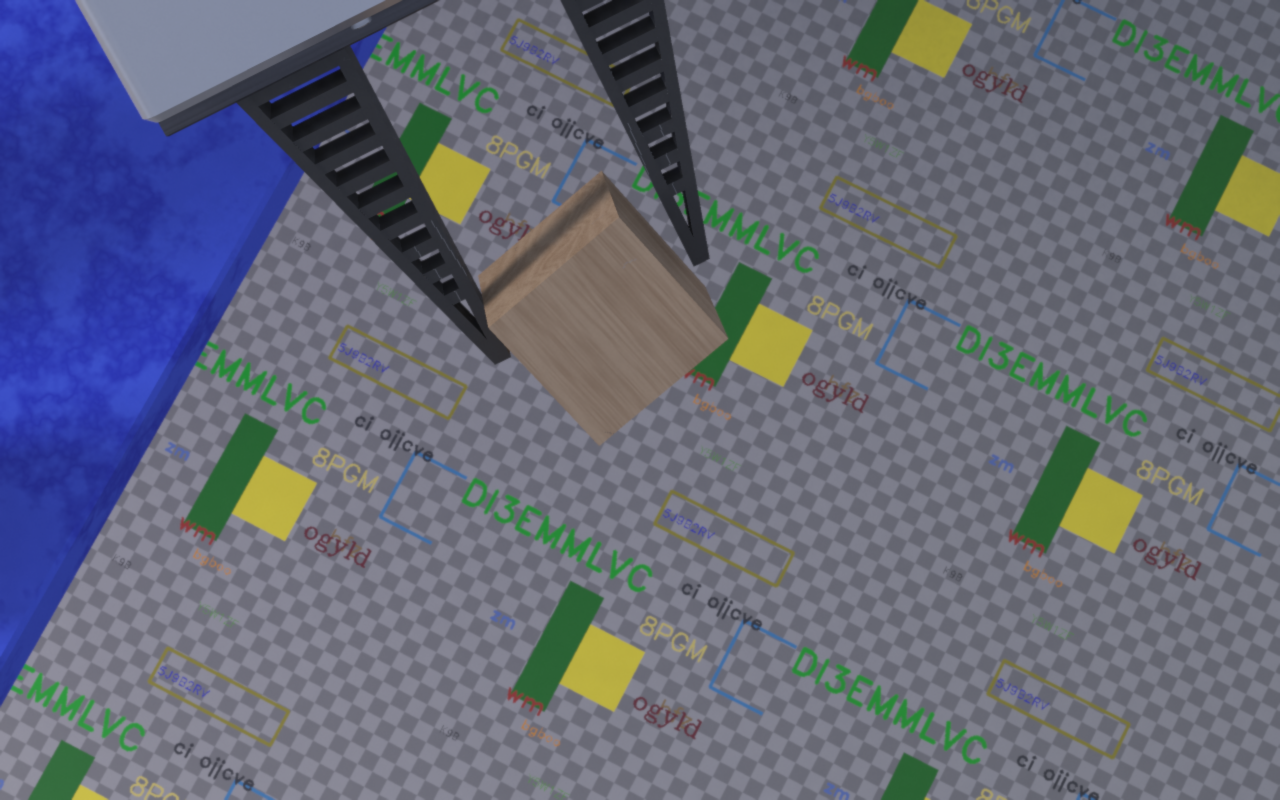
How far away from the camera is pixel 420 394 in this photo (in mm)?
1693

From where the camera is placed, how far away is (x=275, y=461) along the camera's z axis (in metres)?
1.684

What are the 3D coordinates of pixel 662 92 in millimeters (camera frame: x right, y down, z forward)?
(5, -69, 645)

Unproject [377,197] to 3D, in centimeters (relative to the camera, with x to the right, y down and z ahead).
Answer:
(-5.9, -4.6, 64.7)

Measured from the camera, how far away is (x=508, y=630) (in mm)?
1663

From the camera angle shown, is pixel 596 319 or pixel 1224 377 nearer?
pixel 596 319

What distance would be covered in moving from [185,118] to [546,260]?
0.285 feet

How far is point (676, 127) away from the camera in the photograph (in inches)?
25.52

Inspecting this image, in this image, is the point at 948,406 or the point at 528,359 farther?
the point at 948,406

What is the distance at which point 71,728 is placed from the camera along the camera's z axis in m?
1.649

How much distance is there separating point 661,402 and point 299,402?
213 mm

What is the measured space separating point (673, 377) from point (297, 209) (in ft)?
3.577

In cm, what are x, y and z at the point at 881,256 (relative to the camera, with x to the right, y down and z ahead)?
(14.4, -8.5, 171.3)

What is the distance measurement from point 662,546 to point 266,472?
0.236m

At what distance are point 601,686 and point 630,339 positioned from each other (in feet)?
3.354

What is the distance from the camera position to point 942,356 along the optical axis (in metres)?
1.700

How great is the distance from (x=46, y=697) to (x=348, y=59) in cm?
108.6

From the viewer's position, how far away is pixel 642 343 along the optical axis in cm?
65.0

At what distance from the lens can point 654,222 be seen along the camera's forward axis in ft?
5.634

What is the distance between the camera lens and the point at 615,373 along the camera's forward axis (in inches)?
25.68

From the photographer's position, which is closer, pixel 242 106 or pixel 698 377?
pixel 242 106
